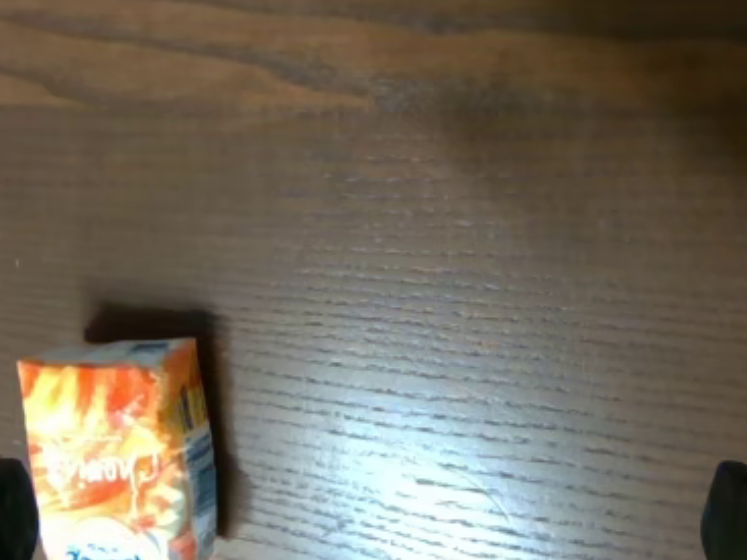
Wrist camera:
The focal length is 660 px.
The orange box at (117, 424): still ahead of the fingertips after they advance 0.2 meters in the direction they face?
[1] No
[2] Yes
1
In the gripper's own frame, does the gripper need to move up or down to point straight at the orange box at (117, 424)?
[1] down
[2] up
1
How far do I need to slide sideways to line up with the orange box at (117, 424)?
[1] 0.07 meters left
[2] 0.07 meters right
1
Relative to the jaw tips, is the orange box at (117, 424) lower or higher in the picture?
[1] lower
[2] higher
2
